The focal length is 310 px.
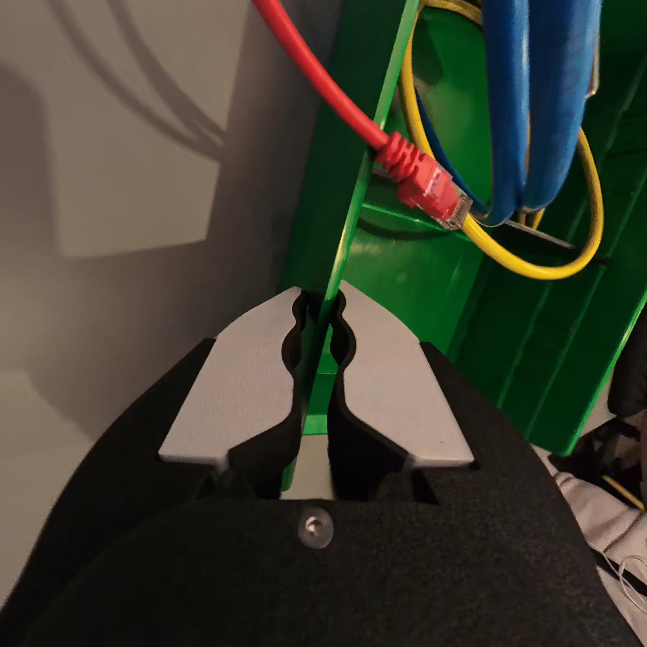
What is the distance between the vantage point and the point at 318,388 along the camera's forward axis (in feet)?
0.71

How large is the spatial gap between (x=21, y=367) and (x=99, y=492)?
0.544 feet

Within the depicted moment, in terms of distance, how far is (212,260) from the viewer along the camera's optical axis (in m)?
0.19

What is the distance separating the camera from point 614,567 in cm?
40.6

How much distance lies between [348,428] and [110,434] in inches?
2.02

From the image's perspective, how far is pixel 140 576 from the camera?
45 millimetres

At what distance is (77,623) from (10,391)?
0.19 metres

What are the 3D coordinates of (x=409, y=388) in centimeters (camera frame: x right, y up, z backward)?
(2.2, -1.6, -8.1)

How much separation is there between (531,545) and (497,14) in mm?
102

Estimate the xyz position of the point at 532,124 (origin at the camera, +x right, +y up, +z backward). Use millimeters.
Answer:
(53, 51, -77)

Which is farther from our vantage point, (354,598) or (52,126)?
(52,126)

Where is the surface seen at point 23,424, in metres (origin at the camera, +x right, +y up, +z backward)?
(-0.171, -0.056, -0.178)

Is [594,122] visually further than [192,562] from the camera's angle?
Yes

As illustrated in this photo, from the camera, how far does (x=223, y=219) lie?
181 mm

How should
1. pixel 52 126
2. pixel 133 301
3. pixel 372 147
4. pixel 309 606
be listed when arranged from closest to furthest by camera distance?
pixel 309 606, pixel 372 147, pixel 52 126, pixel 133 301

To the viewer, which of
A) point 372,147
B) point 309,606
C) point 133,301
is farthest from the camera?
point 133,301

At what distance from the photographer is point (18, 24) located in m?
0.12

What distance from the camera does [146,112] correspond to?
0.490 feet

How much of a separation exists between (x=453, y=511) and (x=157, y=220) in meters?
0.18

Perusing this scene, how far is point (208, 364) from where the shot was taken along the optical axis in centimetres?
8.5

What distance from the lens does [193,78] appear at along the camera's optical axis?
15.2 centimetres

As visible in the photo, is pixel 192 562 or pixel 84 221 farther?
pixel 84 221

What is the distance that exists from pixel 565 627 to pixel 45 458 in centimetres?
25.0
